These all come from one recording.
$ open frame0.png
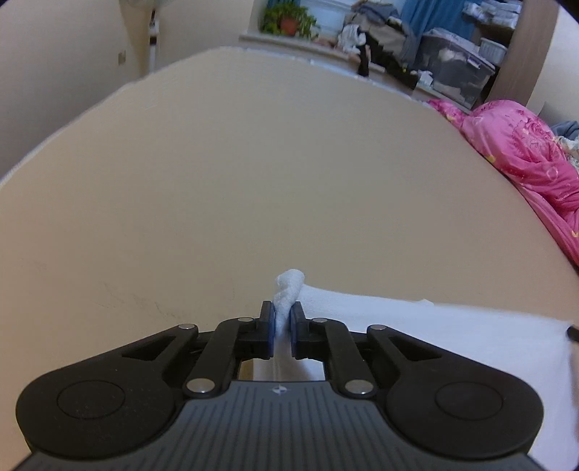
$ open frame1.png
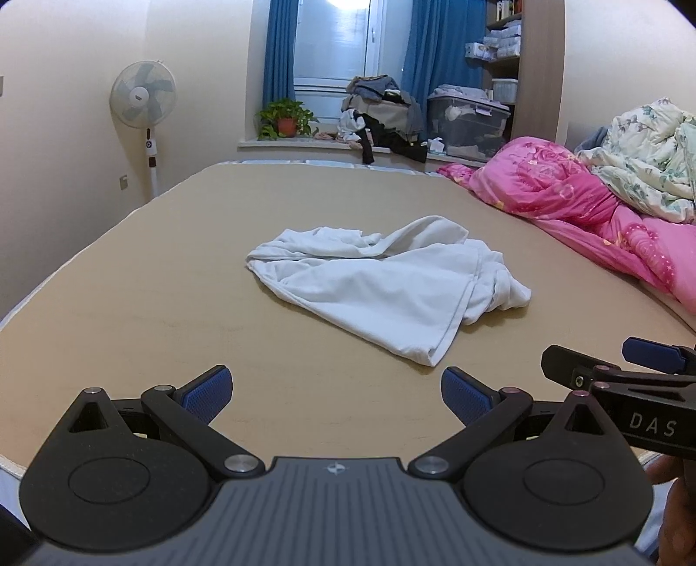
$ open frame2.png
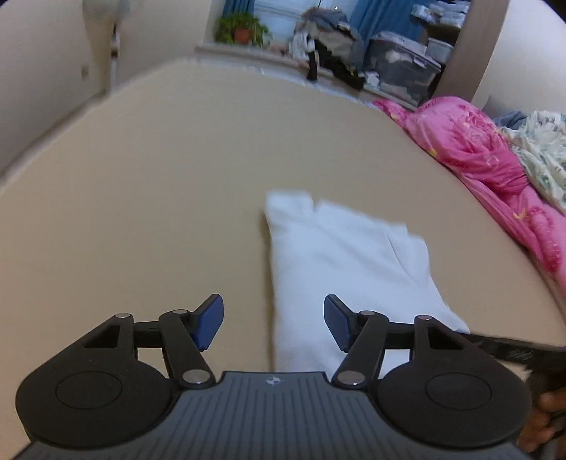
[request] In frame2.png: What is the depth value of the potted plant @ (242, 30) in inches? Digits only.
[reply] 64.3
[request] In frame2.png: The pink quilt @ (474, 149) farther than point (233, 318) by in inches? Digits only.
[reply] 22.7
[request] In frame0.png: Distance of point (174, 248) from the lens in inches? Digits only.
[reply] 9.3
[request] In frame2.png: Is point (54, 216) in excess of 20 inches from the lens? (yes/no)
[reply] No
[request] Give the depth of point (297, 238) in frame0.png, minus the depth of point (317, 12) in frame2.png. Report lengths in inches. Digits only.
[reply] -47.9
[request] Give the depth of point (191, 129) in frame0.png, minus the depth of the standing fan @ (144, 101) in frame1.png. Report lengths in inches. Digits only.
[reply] -40.2
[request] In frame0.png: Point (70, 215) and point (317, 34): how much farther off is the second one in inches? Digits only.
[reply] 57.4
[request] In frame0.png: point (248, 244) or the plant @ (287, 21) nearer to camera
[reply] point (248, 244)
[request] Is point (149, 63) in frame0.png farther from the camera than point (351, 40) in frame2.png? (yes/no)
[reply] No
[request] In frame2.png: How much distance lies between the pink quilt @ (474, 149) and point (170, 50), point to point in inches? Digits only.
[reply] 75.2
